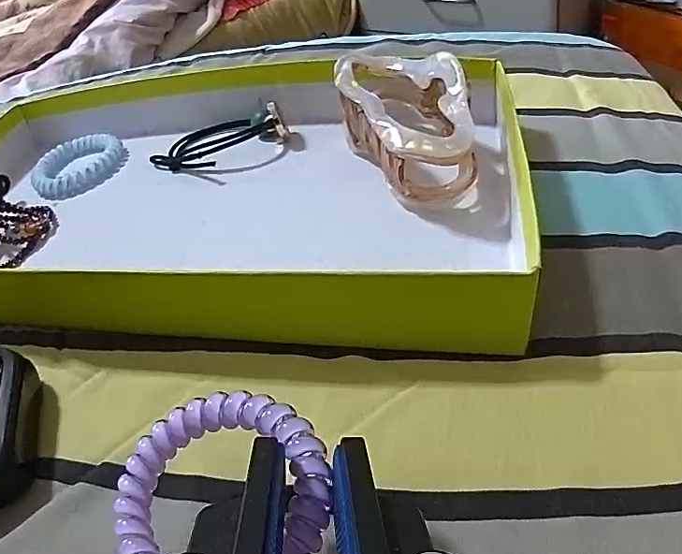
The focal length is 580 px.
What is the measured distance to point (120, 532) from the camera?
0.12 meters

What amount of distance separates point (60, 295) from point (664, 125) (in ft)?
0.94

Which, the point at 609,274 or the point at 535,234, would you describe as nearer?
the point at 535,234

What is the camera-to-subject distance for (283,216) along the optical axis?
227 millimetres

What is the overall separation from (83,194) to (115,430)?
14.5 cm

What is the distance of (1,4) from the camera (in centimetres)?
110.3

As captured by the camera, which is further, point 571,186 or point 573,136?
point 573,136

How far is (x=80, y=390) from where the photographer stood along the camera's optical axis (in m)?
0.17

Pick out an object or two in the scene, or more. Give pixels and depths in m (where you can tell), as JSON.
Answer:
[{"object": "purple spiral tie", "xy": [205, 422]}, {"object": "lime-green tray", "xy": [212, 313], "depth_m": 0.171}]

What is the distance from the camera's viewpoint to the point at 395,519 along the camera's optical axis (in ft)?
0.28

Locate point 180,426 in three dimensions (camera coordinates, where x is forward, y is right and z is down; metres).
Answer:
(0.131, -0.038, 0.036)

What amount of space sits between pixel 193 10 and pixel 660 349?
2.896ft

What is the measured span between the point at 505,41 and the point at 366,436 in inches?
11.83

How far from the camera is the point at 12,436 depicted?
147 millimetres

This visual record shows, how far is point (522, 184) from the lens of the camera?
180mm

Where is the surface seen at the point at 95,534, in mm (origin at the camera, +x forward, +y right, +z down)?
(136, -66, 70)

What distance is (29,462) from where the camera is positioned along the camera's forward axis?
0.15 m

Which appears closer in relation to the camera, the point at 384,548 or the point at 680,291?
the point at 384,548
